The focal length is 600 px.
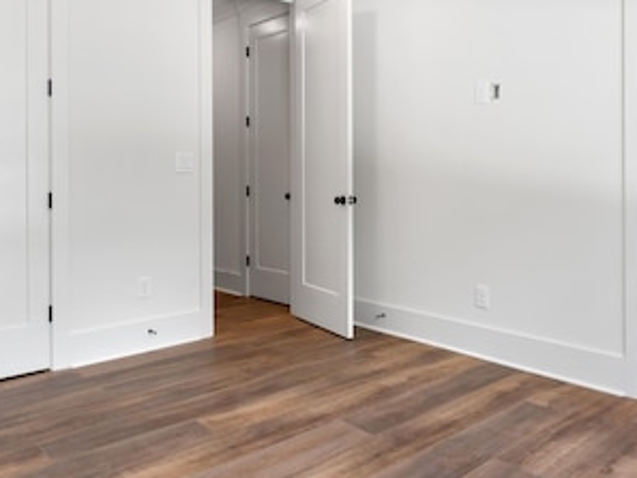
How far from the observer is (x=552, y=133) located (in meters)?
3.04

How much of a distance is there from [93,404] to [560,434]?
2.12m

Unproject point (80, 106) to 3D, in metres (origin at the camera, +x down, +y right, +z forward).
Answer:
(-0.78, -1.35, 3.48)

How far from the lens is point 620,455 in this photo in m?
2.33

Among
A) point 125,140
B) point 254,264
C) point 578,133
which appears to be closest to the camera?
point 578,133

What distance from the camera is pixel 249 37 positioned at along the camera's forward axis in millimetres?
5245

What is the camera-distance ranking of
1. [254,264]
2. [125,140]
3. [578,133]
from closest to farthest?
1. [578,133]
2. [125,140]
3. [254,264]

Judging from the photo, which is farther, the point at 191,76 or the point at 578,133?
the point at 191,76

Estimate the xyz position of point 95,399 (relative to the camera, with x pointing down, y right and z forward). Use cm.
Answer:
(75, -105, 310)

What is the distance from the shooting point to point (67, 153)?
3462 millimetres

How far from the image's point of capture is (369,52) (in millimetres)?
4048

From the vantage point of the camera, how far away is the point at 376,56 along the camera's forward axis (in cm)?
401

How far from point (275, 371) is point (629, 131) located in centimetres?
220

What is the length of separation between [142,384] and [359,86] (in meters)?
2.36

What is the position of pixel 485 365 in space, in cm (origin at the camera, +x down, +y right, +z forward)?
(69, 95, 340)

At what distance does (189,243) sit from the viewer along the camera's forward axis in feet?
13.2

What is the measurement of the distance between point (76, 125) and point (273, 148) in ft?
6.41

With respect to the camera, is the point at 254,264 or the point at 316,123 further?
the point at 254,264

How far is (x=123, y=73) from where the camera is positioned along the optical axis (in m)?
3.62

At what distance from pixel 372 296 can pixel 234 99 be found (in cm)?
240

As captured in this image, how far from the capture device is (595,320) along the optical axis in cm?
298

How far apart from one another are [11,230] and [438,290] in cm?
244

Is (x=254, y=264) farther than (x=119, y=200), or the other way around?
(x=254, y=264)
